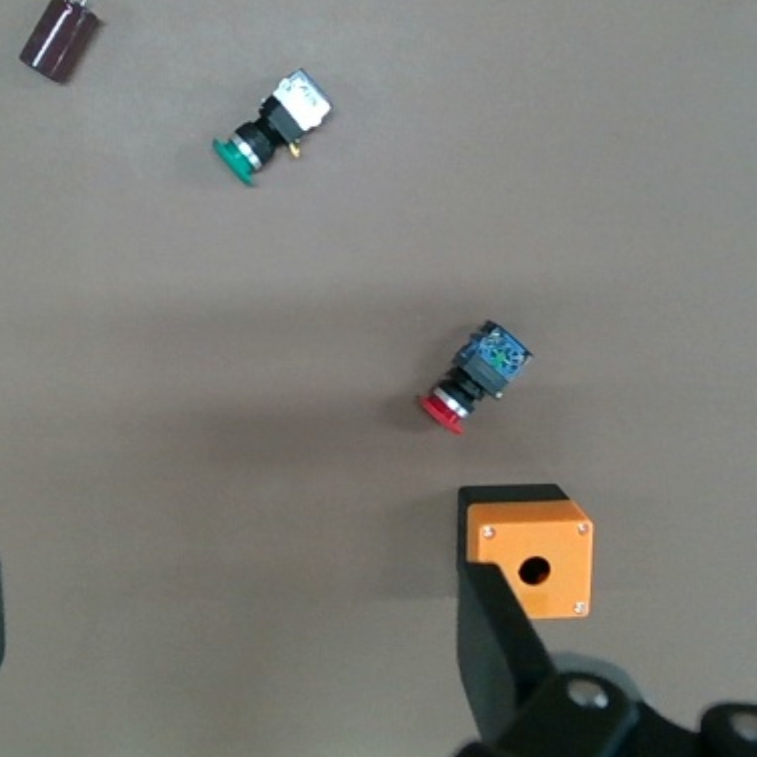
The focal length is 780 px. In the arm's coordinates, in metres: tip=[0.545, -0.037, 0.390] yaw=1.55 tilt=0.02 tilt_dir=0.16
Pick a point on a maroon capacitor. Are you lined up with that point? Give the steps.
Maroon capacitor: at (63, 35)
Spot straight below the gripper: (266, 305)
Error right in the picture ≈ -0.127 m
Error up in the picture ≈ 0.183 m
Picture right, in the arm's axes = (cos(yaw), sin(yaw)) = (cos(1.55), sin(1.55)) = (0.021, 1.000)
Picture up, in the arm's axes = (-sin(yaw), cos(yaw)) = (-1.000, 0.021)
Move = error right × picture right + error up × picture up = -0.127 × (0.021, 1.000) + 0.183 × (-1.000, 0.021) = (-0.186, -0.123) m
New position = tip + move = (0.545, -0.037) + (-0.186, -0.123) = (0.359, -0.160) m
Distance to move = √((-0.186)² + (-0.123)²) = 0.223 m
Lined up (within 0.02 m)? 0.223 ≥ 0.02, so no
